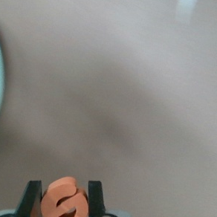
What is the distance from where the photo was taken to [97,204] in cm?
13.7

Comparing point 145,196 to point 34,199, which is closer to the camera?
point 34,199

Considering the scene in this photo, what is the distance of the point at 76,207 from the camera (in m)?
0.145

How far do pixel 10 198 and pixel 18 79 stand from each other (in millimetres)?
129

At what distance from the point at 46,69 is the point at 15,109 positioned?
0.173ft

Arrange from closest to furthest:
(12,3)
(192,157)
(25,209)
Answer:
(25,209), (12,3), (192,157)

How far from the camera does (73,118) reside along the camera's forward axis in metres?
0.286

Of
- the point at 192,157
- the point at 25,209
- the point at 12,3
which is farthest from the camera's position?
the point at 192,157

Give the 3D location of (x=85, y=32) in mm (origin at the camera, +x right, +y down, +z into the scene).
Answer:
(-22, -72, 269)

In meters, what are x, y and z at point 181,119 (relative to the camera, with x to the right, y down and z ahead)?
(0.068, 0.010, 0.284)

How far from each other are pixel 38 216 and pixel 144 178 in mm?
164

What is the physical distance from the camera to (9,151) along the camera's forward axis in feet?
0.969

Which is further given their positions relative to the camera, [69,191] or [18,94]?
[18,94]

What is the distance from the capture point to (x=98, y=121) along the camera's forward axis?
0.939 feet

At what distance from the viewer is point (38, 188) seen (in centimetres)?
15.2

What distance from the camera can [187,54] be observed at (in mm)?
271

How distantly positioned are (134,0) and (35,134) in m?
0.162

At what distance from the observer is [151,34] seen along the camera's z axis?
0.268 meters

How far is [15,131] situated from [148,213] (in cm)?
15.9

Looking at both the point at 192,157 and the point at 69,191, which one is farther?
the point at 192,157

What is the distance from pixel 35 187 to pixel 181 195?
19.0 centimetres

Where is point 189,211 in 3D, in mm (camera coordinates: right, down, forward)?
(80, 102, 303)

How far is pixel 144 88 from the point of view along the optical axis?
278 millimetres
